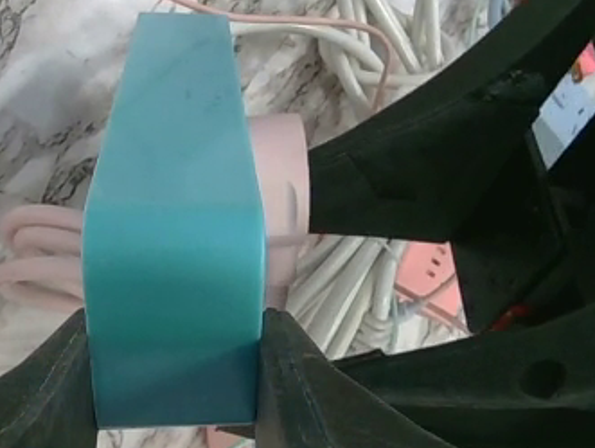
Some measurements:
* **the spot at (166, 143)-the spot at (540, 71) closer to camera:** the spot at (166, 143)
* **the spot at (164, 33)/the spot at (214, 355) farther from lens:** the spot at (164, 33)
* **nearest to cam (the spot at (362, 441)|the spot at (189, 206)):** the spot at (362, 441)
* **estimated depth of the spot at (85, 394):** 11.4 centimeters
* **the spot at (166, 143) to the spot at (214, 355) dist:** 4.5 centimeters
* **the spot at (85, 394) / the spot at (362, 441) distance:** 5.4 centimeters
